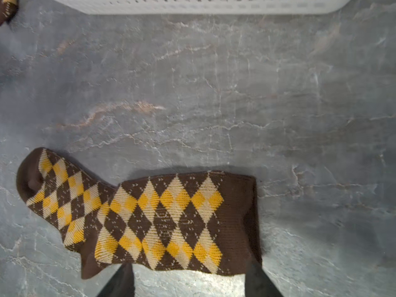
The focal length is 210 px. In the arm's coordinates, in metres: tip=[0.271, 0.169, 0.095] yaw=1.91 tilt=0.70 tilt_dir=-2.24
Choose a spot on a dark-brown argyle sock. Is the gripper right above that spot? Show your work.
Dark-brown argyle sock: at (155, 220)
Spot straight below the gripper: (226, 237)
Error right in the image ~ -0.063 m
Error up in the image ~ 0.006 m
Image right, in the arm's axes = (cos(yaw), sin(yaw)) = (cos(1.91), sin(1.91)) = (-0.333, 0.943)
Image up, in the arm's axes = (-sin(yaw), cos(yaw)) = (-0.943, -0.333)
Move = error right * image right + error up * image up = -0.063 * (-0.333, 0.943) + 0.006 * (-0.943, -0.333) = (0.015, -0.061) m
Target = tip + move = (0.271, 0.169) + (0.015, -0.061) = (0.286, 0.108) m
Distance to move = sqrt(0.015**2 + (-0.061)**2) = 0.063 m
Lined up (within 0.02 m)? 0.063 >= 0.02, so no
